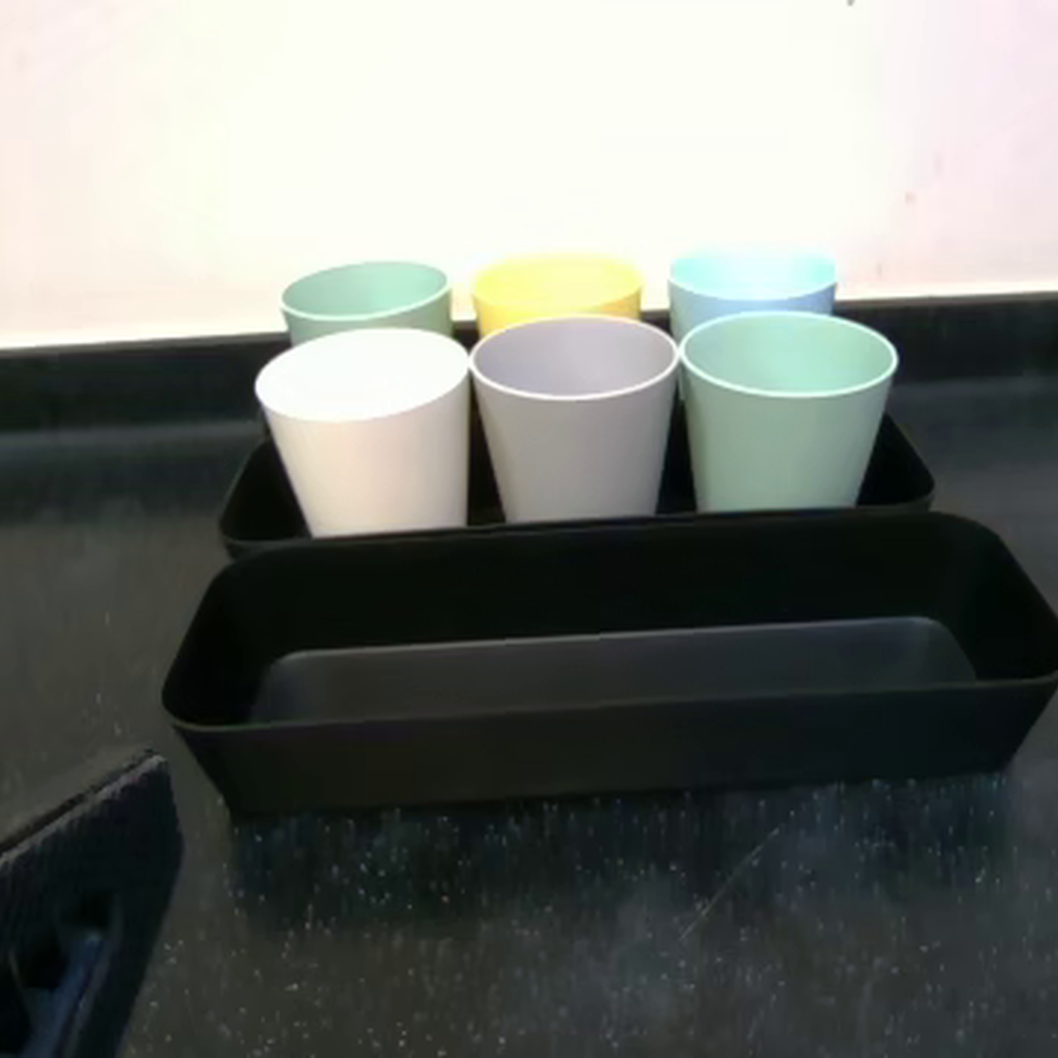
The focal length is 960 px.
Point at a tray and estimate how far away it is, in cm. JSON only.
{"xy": [771, 648], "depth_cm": 33.0}
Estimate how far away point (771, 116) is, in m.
0.433
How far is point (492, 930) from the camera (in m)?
0.250
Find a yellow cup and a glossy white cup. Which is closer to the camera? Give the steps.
Yellow cup: at (556, 283), depth ≈ 43.2 cm
Glossy white cup: at (342, 377), depth ≈ 35.2 cm
Comparison: 35.2 < 43.2
Answer: glossy white cup
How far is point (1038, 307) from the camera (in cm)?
47.2
